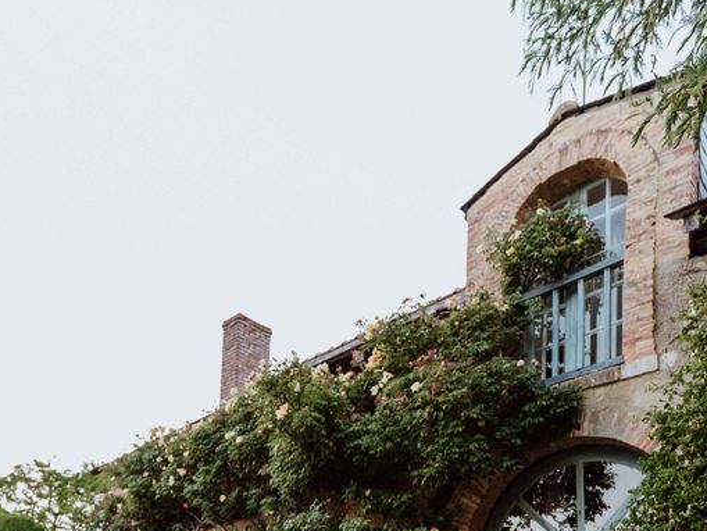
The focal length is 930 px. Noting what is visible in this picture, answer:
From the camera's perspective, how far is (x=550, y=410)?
8.98m

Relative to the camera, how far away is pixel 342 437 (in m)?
10.3

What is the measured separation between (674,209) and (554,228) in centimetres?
142

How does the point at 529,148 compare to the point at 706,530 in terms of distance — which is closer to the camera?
the point at 706,530

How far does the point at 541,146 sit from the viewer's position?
10834mm

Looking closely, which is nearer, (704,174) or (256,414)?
(704,174)

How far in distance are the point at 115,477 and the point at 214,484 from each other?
3.00m

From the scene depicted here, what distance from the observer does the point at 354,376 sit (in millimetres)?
11438

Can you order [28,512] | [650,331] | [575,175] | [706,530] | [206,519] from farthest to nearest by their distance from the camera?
[28,512] → [206,519] → [575,175] → [650,331] → [706,530]

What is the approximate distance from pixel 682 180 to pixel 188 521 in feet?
28.3

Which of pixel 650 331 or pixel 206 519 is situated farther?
pixel 206 519

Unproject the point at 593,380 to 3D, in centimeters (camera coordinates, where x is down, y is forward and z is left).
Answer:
(111, 895, -232)

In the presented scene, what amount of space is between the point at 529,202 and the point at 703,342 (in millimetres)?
3810

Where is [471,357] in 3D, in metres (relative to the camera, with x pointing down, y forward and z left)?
(0.95, 9.54, -1.21)

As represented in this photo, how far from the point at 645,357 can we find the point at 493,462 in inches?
69.9

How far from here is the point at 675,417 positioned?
731 centimetres

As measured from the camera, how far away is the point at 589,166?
33.8 ft

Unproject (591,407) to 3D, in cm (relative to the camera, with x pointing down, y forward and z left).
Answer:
(136, 888, -228)

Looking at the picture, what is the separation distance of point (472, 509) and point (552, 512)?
84cm

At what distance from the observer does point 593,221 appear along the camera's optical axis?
33.6 ft

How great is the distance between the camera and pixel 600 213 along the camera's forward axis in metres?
10.2

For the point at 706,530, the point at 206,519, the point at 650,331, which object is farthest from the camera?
the point at 206,519

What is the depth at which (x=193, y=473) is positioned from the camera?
13.1 meters
